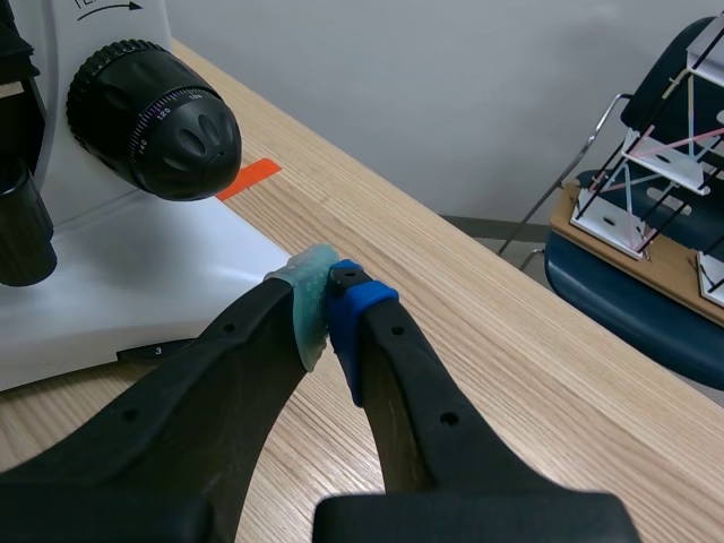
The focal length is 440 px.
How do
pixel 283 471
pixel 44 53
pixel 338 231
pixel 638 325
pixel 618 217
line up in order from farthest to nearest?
pixel 618 217 → pixel 638 325 → pixel 338 231 → pixel 283 471 → pixel 44 53

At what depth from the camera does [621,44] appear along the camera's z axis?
0.996 meters

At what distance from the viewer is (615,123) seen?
43.20 inches

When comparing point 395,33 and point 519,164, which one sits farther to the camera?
point 519,164

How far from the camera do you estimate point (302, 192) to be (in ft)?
1.228

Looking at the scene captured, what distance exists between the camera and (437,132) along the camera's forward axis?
1.153m

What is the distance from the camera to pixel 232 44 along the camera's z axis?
0.814 m

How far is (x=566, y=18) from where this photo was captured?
37.92 inches

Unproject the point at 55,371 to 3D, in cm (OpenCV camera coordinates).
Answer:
(-15.4, 5.0, 21.5)

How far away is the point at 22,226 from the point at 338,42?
854 millimetres

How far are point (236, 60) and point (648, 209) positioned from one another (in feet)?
3.045

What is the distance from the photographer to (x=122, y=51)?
17.0cm

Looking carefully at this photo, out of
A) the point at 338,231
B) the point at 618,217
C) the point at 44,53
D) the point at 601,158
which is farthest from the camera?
the point at 601,158

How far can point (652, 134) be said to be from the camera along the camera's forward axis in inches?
37.78

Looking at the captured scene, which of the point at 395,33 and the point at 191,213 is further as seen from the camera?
the point at 395,33

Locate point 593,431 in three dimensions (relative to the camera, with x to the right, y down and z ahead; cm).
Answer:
(14.7, 10.7, 28.8)

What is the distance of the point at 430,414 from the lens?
0.068 metres

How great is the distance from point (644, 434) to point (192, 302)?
0.300 metres

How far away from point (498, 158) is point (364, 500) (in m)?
1.299

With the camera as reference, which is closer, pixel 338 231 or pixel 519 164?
pixel 338 231

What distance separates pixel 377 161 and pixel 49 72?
3.402 feet

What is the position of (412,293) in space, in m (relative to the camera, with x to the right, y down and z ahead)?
(0.032, 0.018, 0.328)

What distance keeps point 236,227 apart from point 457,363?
167 millimetres
